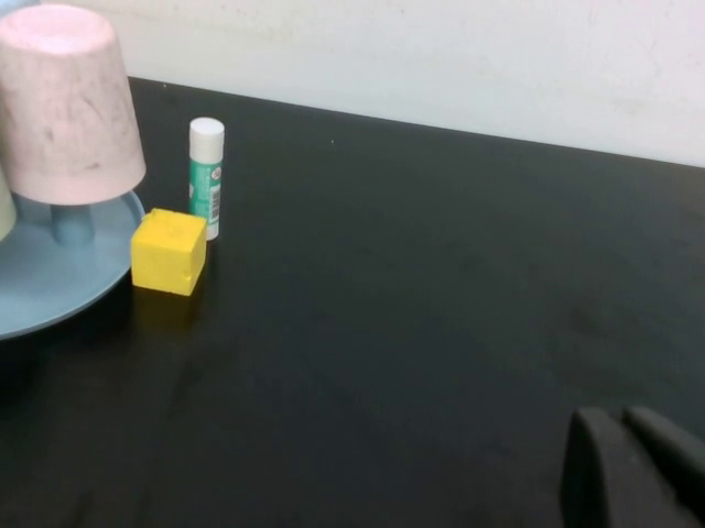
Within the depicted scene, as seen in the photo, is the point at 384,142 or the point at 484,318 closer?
the point at 484,318

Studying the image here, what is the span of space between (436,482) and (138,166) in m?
0.219

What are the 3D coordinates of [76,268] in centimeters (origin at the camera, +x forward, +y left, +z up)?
(36.8, 14.7, 0.2)

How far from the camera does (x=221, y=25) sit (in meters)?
0.522

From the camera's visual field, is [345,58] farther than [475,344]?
Yes

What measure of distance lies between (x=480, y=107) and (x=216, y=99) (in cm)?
22.4

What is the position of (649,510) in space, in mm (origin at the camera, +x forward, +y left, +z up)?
(81, -37, -29)

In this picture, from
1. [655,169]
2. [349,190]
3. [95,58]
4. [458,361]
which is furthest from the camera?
[655,169]

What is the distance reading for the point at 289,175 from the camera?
0.482 metres

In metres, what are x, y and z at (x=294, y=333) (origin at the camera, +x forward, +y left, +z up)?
(0.368, 0.027, -0.034)

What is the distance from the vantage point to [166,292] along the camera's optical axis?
0.373 metres

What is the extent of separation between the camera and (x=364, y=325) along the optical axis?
383 millimetres

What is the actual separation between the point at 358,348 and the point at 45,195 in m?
0.177

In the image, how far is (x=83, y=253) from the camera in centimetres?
37.7

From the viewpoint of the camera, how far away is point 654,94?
1.871ft

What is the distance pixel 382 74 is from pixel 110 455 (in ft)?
1.252

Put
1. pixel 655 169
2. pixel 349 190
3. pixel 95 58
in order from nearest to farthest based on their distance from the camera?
pixel 95 58, pixel 349 190, pixel 655 169

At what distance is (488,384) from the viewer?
368 millimetres

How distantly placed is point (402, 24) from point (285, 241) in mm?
219

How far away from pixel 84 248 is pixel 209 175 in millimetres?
82

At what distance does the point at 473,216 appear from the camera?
1.598 feet

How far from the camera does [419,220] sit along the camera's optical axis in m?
0.471

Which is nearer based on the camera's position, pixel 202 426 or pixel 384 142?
pixel 202 426
